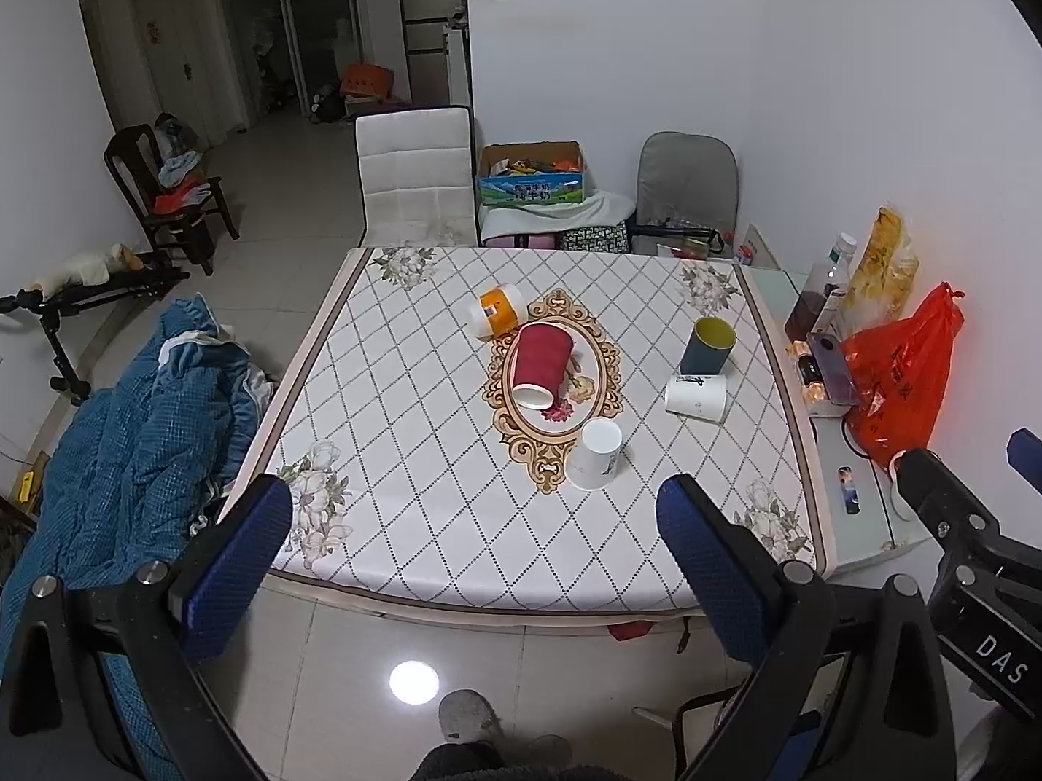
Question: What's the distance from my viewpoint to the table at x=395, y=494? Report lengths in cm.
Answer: Approximately 59 cm.

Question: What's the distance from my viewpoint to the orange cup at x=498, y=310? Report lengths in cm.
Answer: Approximately 74 cm.

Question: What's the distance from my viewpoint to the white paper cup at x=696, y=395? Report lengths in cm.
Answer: Approximately 61 cm.

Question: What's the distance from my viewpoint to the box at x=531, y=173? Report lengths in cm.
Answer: Approximately 141 cm.

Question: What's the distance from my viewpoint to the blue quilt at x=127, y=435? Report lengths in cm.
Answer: Approximately 101 cm.

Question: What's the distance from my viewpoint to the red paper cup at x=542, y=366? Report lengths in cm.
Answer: Approximately 65 cm.

